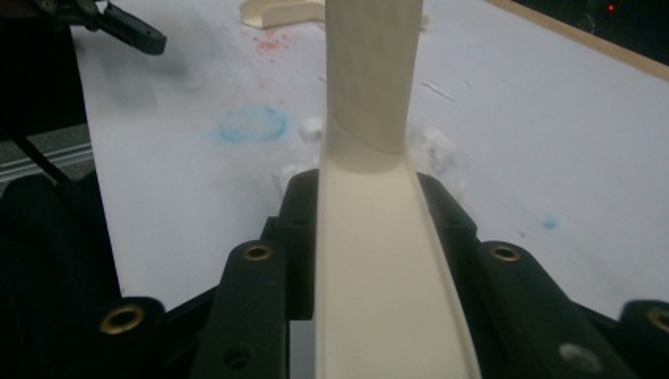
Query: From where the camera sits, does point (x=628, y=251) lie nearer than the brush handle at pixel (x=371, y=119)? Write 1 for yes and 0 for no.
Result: 0
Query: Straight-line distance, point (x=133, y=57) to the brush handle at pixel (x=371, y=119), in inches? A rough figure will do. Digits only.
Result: 12
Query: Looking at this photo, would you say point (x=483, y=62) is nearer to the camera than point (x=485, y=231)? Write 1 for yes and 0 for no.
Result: 0
